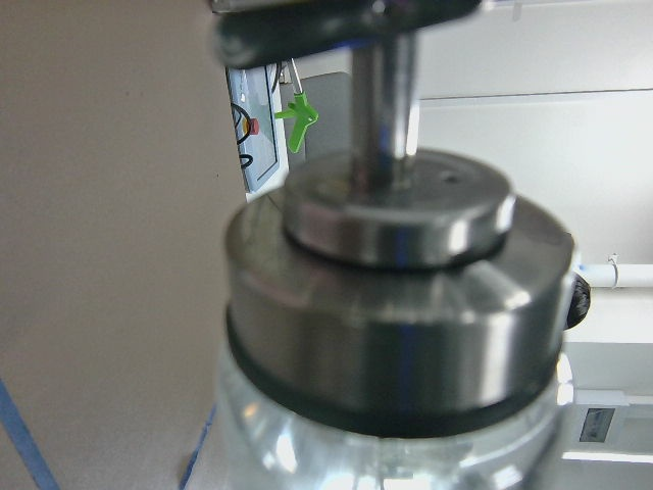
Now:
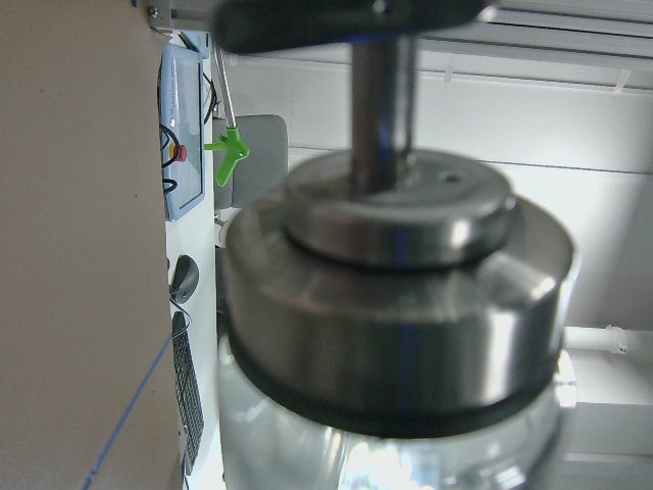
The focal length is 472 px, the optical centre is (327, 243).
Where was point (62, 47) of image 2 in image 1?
[139, 49]
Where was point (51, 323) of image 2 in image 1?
[160, 298]
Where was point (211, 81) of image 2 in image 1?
hidden
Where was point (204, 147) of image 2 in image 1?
[274, 116]
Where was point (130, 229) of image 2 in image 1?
[215, 207]
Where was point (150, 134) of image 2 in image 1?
[224, 115]
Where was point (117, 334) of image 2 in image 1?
[215, 303]
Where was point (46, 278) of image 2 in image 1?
[151, 259]
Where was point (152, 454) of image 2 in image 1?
hidden
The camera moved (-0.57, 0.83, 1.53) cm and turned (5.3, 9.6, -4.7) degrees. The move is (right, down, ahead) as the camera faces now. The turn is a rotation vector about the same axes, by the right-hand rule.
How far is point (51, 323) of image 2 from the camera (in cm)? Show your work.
Match in image 1: (160, 298)
Lens distortion: small
Corrected for the turn = (160, 298) rotated by (-5.3, -9.6, 4.7) degrees = (55, 330)
Parallax in y = 330 - 323 = 7 px, too small to triangulate
Depth ≈ 33.6 cm
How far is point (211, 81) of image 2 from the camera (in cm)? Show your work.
Match in image 1: hidden, so can't triangulate
Depth ≈ 112.5 cm
